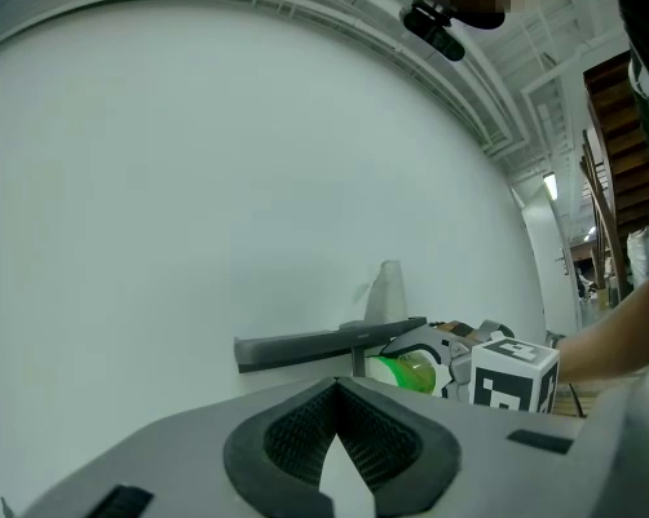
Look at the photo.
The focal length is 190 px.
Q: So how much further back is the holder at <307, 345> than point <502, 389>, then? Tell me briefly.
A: Something like 0.086 m.
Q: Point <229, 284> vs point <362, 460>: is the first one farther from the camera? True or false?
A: True.
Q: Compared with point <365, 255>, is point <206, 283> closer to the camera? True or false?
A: True.
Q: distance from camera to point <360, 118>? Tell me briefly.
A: Around 0.544 m.
